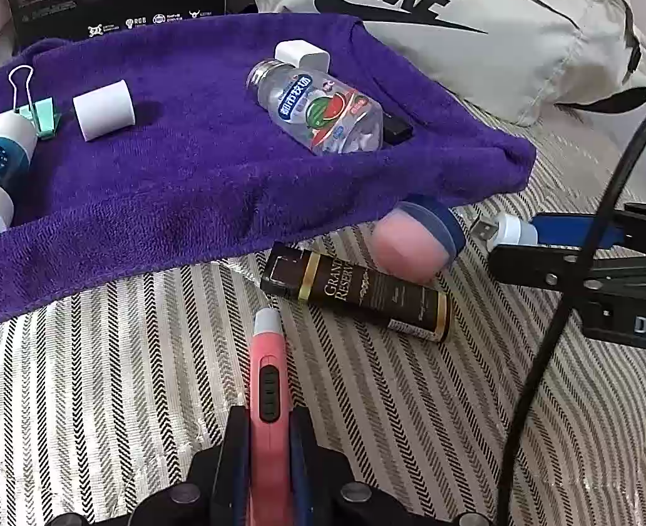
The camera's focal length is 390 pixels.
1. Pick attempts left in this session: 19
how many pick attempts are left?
19 pick attempts
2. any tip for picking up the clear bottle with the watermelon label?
Grip it gently around the middle of its body so it doesn't roll or get crushed.
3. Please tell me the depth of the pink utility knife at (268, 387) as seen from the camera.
The camera is 111 millimetres from the pink utility knife at (268, 387).
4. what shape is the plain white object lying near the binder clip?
a short cylinder
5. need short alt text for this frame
A gripper holds a pink tool over striped fabric, with small items scattered on and around a purple towel.
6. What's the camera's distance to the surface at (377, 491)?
It's roughly 74 millimetres from the lens.
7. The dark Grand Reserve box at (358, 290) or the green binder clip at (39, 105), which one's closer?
I'd say the dark Grand Reserve box.
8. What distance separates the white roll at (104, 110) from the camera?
The white roll at (104, 110) sits about 173 millimetres away.
